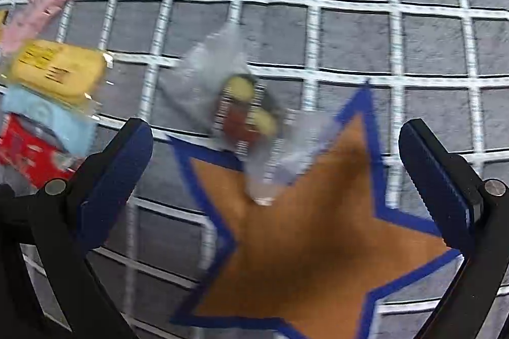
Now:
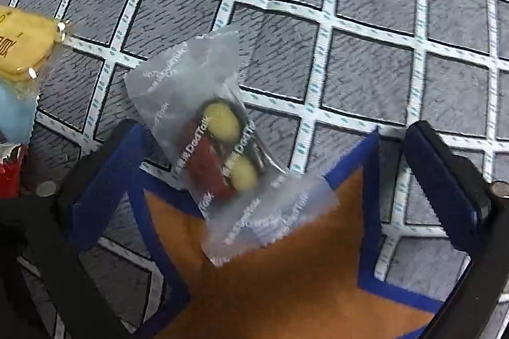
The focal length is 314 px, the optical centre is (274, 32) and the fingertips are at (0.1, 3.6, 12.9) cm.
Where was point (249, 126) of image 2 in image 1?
[258, 85]
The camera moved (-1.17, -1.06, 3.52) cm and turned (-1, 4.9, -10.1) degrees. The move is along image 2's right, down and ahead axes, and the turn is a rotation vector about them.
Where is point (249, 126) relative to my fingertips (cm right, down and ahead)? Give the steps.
In image 1: (258, 85)
Lens distortion: small
Corrected for the turn = (258, 85) rotated by (1, -4.9, 10.1) degrees = (222, 74)
Disparity in y = 74 − 126 = -52 px
Pixels from centre = 74 − 32 = 42 px
Depth = (focal length × move down − pixels from centre × move ahead) / disparity = (314 × (-1.06) − 42 × 3.52) / (-52) = (-332.84 − 147.84) / (-52) = -480.68 / (-52) = 9.2 cm
Right of the camera = (x − centre x) × depth / focal length = (249 − 274) × 9.2 / 314 = -0.7 cm
Down from the camera = (y − centre y) × depth / focal length = (126 − 32) × 9.2 / 314 = 2.8 cm
Offset = (right, down, depth) − fingertips = (-0.7, 2.8, 9.2) − (0.1, 3.6, 12.9) = (-0.8, -0.8, -3.7) cm
Is that point where the fingertips would close? maybe
